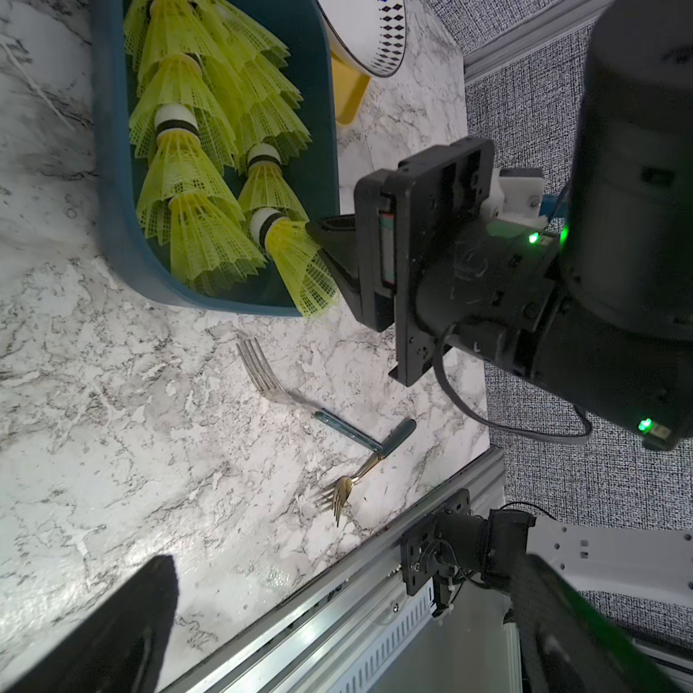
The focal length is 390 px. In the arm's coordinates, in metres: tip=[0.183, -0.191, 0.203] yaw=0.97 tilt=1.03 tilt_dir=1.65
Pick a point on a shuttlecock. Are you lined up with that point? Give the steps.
Shuttlecock: pixel (286, 241)
Where the gripper would land if lowered vertically: (62, 475)
Error right in the picture ≈ 0.084 m
Error up in the picture ≈ 0.129 m
Picture right, in the arm's axes = (cos(yaw), sin(yaw)) = (cos(0.97), sin(0.97)) = (0.565, 0.825)
Picture up, in the arm's axes = (-sin(yaw), cos(yaw)) = (-0.825, 0.565)
Move = error right × picture right + error up × picture up = 0.084 × (0.565, 0.825) + 0.129 × (-0.825, 0.565) = (-0.059, 0.142) m
New position = tip + move = (0.183, -0.191) + (-0.059, 0.142) = (0.124, -0.049) m
Length of the move = √((-0.059)² + 0.142²) = 0.154 m
Lined up (within 0.02 m)? 0.154 ≥ 0.02, so no
